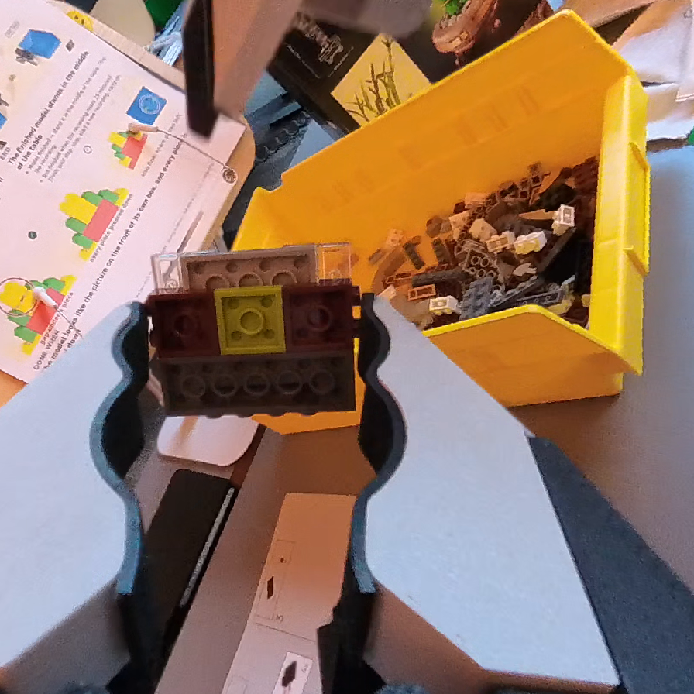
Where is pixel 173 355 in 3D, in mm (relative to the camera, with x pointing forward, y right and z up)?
(146, -44, -2)

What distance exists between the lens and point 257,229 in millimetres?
550

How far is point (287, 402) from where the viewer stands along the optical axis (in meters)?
0.153

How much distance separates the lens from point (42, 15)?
1.583ft

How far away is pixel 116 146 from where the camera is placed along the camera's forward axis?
493mm

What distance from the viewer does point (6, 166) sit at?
45.0 centimetres

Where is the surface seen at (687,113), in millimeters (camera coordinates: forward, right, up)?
(426, 203, 144)

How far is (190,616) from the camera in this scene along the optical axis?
47.2cm

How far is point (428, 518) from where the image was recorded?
0.081 m

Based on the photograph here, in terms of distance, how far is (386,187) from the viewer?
0.521 metres

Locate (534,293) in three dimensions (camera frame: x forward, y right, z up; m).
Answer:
(0.410, 0.110, 0.033)

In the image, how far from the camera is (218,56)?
119 millimetres
